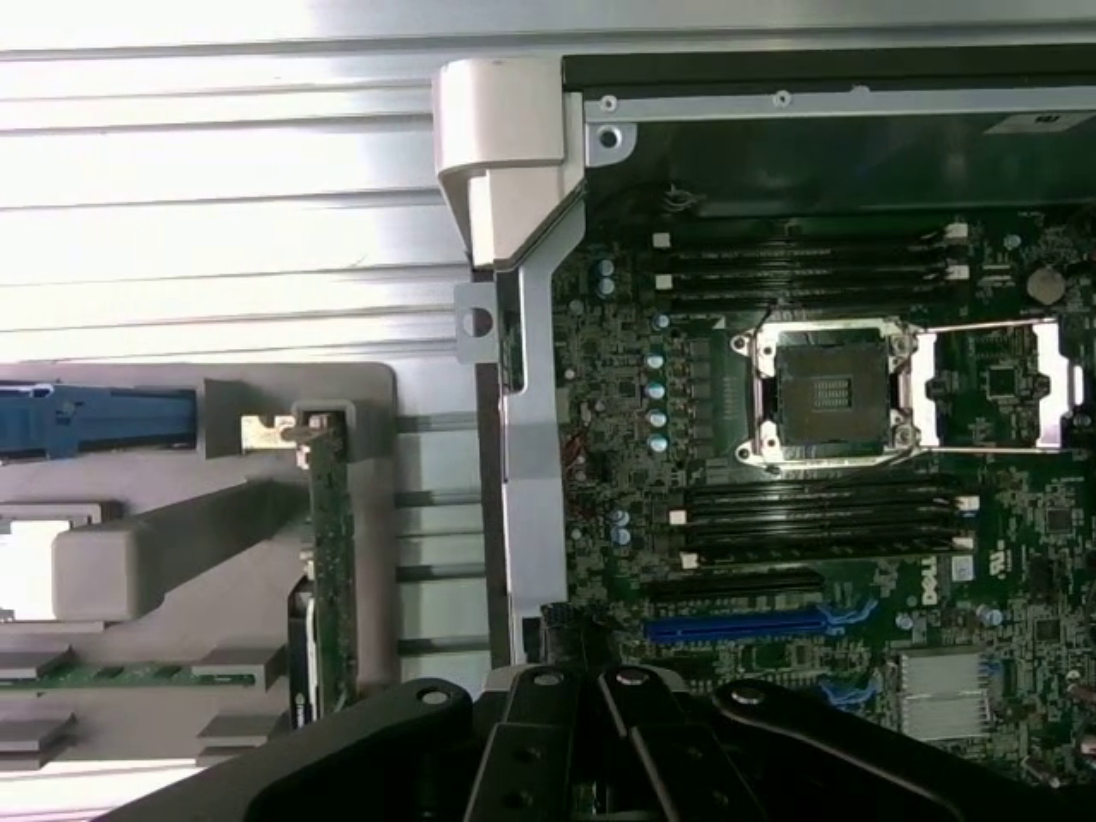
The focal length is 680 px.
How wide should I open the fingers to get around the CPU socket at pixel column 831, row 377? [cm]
Looks like 8.2 centimeters.
